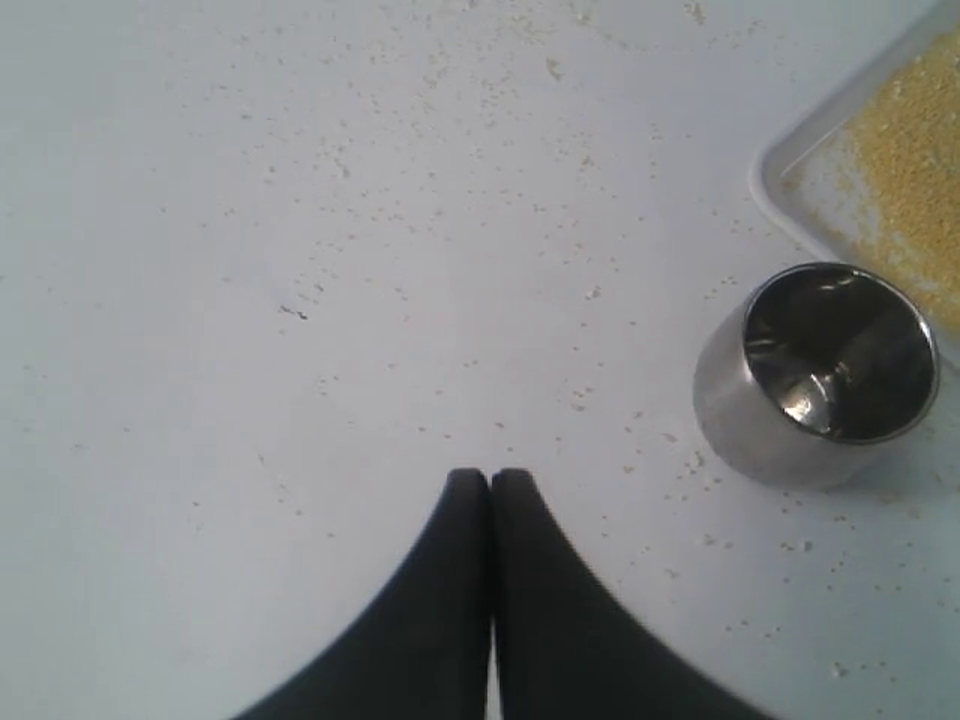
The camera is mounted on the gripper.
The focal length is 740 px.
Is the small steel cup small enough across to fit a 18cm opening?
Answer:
Yes
